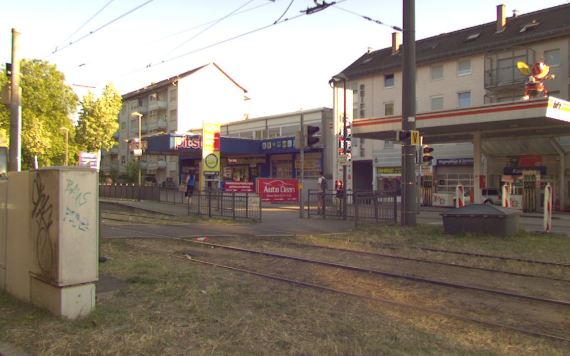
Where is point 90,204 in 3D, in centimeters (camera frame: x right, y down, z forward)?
(-187, 25, 474)

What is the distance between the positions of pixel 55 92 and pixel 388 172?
44.2m

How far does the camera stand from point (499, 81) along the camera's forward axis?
37.5m

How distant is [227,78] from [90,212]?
232 ft

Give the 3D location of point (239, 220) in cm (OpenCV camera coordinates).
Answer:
(-157, 142, 1711)

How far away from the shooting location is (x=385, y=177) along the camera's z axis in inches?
1796

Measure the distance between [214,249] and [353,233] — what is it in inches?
168

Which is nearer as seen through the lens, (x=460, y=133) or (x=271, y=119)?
(x=460, y=133)

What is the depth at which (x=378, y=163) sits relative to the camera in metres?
45.8

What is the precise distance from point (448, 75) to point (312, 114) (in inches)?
581

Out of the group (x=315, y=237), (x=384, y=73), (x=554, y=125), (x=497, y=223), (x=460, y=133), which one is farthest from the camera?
(x=384, y=73)

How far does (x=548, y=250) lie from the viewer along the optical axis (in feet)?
32.4

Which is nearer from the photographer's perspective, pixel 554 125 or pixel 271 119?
pixel 554 125

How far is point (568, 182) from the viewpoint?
33815 millimetres

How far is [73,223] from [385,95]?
4300 centimetres

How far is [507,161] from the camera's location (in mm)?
36918

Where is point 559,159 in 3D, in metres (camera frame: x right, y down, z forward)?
(18.98, -1.23, 34.22)

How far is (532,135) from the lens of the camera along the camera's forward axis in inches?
1299

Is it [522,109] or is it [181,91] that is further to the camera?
[181,91]

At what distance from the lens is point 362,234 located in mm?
12792

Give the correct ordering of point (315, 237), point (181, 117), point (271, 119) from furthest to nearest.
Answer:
point (181, 117) → point (271, 119) → point (315, 237)

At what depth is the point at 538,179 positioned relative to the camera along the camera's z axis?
27.0 meters

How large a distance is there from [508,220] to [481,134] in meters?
20.2
